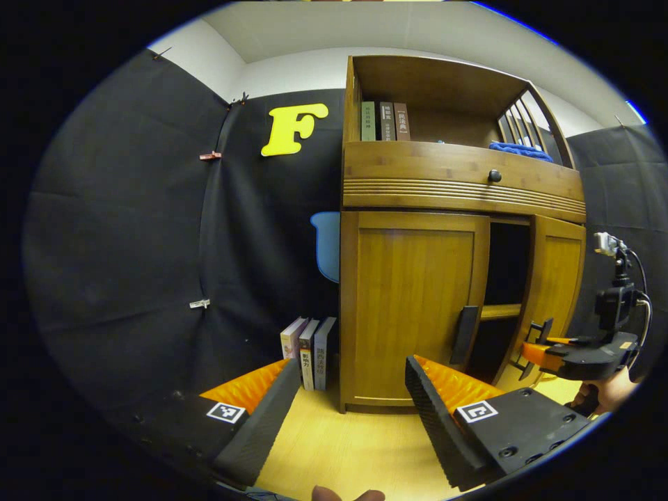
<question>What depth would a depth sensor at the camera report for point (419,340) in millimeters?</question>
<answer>Measured from the camera, point (419,340) is 387 mm away.</answer>
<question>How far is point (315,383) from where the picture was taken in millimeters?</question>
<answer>In camera coordinates, point (315,383) has a depth of 600 mm.</answer>
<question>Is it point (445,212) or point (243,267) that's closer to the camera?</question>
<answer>Depth-wise, of point (445,212) and point (243,267), the nearer is point (445,212).</answer>
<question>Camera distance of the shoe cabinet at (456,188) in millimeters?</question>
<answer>The depth of the shoe cabinet at (456,188) is 345 mm.</answer>
